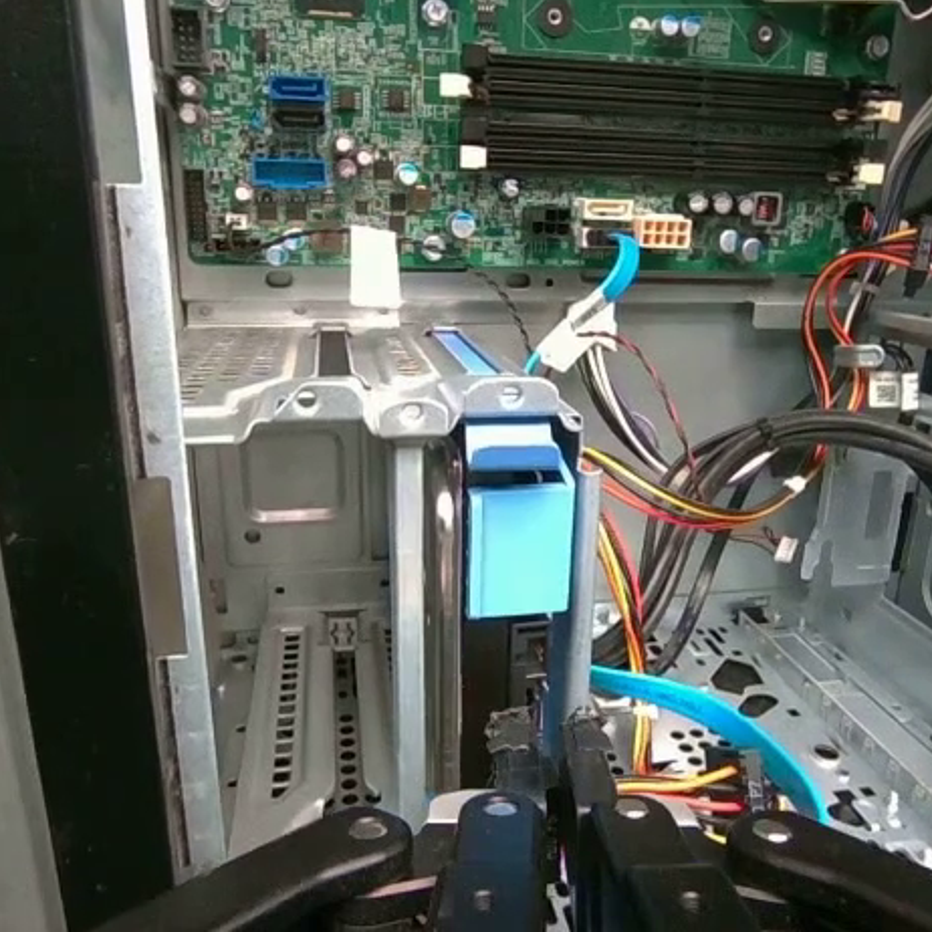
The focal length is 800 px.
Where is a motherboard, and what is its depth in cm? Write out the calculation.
Location: (505, 115)
Opposite edges: (174, 119), (890, 119)
Size in the image = 890 - 174 = 716 px
Real size ≈ 23.6 cm
Depth = focal length * real size / size in the image = 800 * 23.6 / 716 = 26.4 cm
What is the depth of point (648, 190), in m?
0.28
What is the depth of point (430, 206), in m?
0.27
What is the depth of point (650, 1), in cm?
26.3
